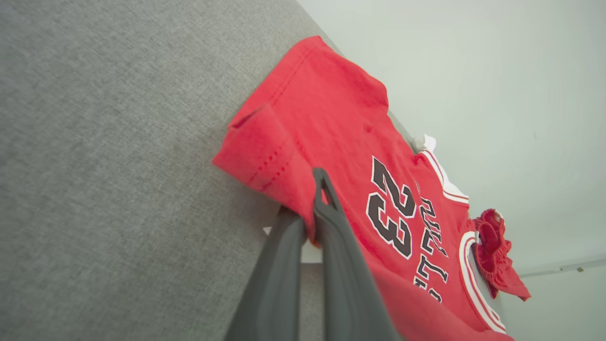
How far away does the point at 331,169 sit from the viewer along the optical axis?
195 mm

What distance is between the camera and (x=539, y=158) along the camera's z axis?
665 mm

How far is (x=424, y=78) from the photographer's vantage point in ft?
1.847

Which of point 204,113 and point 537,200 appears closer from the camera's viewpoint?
point 204,113

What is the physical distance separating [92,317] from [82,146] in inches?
2.66

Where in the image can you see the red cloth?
[284, 161]

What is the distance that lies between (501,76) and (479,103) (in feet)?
0.252

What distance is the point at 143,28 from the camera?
4.99 inches

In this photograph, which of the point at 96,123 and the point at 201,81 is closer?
the point at 96,123

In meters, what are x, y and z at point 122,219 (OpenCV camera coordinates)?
(-0.076, 0.024, 0.094)

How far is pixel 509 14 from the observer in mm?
439

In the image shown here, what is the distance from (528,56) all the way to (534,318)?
1.213 meters

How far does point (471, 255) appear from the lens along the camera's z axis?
0.392 metres

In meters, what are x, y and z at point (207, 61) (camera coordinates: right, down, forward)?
(-0.062, -0.066, 0.149)

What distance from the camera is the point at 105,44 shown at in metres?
0.110

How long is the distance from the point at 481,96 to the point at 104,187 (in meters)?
0.737

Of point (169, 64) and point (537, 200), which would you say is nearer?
point (169, 64)

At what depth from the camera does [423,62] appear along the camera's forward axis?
53.7cm
